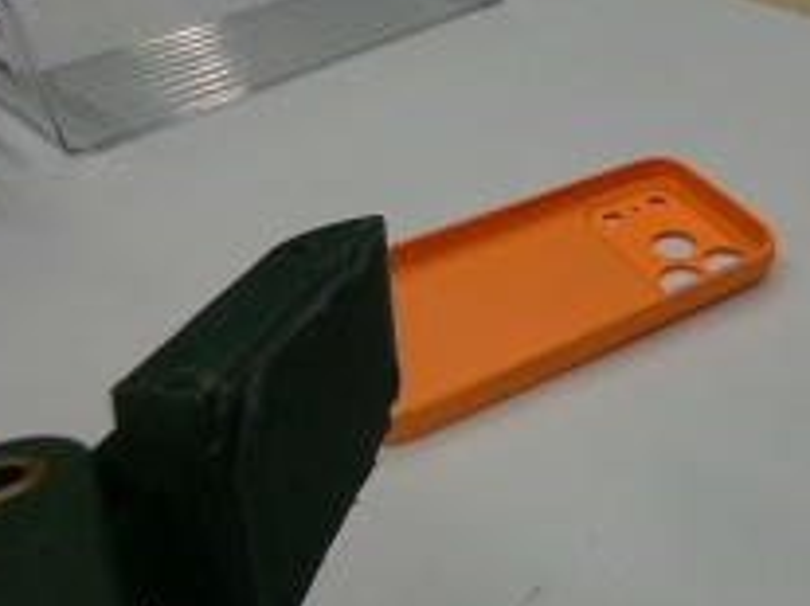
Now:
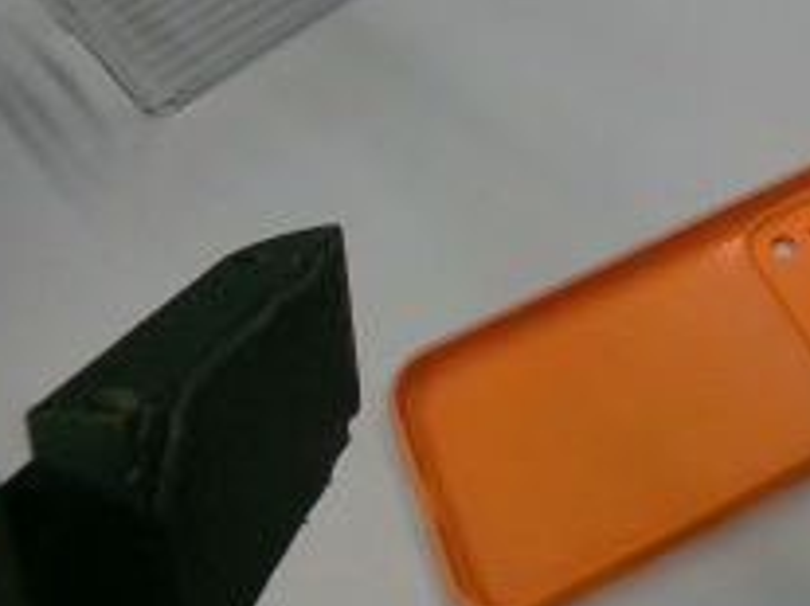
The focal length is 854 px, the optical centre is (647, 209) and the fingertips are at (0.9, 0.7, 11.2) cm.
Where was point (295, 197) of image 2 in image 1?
[205, 206]
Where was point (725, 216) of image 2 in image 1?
[567, 194]
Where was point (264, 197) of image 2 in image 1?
[176, 206]
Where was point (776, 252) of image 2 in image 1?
[608, 221]
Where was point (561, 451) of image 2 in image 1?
[440, 332]
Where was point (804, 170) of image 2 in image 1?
[627, 165]
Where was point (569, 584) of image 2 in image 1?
[453, 393]
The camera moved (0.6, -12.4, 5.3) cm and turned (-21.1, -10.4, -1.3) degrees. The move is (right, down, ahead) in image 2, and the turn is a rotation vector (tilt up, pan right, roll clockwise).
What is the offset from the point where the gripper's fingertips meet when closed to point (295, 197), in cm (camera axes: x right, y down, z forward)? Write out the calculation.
Match in image 1: (205, 206)
Lens distortion: small
Without the rotation = (205, 206) rotated by (21.1, 10.4, 1.3) degrees = (368, -121)
Disparity in y = -121 - 197 = -318 px
Pixels from centre = -121 - 209 = -330 px
Depth = (focal length * move down - pixels from centre * move ahead) / disparity = (854 * (-12.4) - (-330) * 5.3) / (-318) = (-10589.6 - (-1749)) / (-318) = -8840.6 / (-318) = 27.8 cm
Right of the camera = (x - centre x) * depth / focal length = (295 - 647) * 27.8 / 854 = -11.5 cm
Down from the camera = (y - centre y) * depth / focal length = (197 - 209) * 27.8 / 854 = -0.4 cm
From the fingertips = (right, down, depth) - fingertips = (-11.5, -0.4, 27.8) - (0.9, 0.7, 11.2) = (-12.4, -1.1, 16.6) cm
Would closing now pinch that exact spot? no
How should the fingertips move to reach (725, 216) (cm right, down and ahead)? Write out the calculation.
Match in image 1: (567, 194)
Lens distortion: small
Without the rotation = (567, 194) rotated by (21.1, 10.4, 1.3) degrees = (728, -139)
Disparity in y = -139 - 216 = -355 px
Pixels from centre = -139 - 209 = -348 px
Depth = (focal length * move down - pixels from centre * move ahead) / disparity = (854 * (-12.4) - (-348) * 5.3) / (-355) = (-10589.6 - (-1844.4)) / (-355) = -8745.2 / (-355) = 24.6 cm
Right of the camera = (x - centre x) * depth / focal length = (725 - 647) * 24.6 / 854 = 2.2 cm
Down from the camera = (y - centre y) * depth / focal length = (216 - 209) * 24.6 / 854 = 0.2 cm
From the fingertips = (right, down, depth) - fingertips = (2.2, 0.2, 24.6) - (0.9, 0.7, 11.2) = (1.3, -0.5, 13.4) cm
Would closing now pinch that exact spot? no
